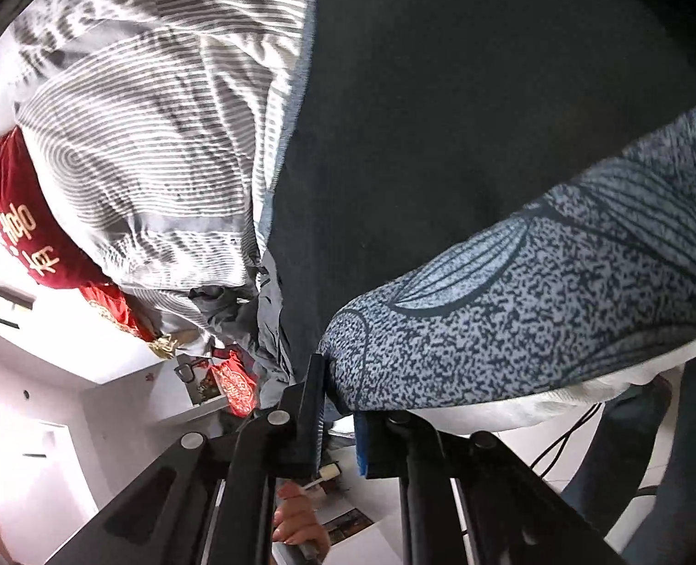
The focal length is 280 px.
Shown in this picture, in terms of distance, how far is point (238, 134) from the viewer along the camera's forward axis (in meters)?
0.40

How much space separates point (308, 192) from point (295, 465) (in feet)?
0.84

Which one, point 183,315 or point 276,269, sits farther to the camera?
point 183,315

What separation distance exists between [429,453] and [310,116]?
10.90 inches

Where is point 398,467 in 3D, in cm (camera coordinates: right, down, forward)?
(1.5, 5.3, 6.7)

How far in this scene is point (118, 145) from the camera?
1.112 ft

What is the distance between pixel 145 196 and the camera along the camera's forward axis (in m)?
0.47

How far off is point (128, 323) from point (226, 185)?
2.692 ft

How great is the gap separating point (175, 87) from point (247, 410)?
5.093 ft

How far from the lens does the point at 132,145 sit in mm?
352

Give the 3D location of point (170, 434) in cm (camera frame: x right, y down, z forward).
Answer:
(-222.5, 191.6, 266.2)

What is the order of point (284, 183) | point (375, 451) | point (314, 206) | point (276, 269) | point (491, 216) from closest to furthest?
point (375, 451), point (491, 216), point (314, 206), point (284, 183), point (276, 269)

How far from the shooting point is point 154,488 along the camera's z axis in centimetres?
4.5

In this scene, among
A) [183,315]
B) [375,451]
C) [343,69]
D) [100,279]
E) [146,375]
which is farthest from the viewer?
[146,375]

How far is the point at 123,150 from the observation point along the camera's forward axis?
0.35m

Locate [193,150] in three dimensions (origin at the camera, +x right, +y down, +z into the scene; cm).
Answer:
(-26.0, -22.8, 39.1)

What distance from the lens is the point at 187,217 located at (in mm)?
527

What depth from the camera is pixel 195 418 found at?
9.203ft

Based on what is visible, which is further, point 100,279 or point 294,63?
point 100,279

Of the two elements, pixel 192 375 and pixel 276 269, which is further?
pixel 192 375

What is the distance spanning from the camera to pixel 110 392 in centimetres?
214.3

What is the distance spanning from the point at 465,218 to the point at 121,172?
1.973 feet

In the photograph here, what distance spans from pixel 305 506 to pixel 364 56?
0.36 meters
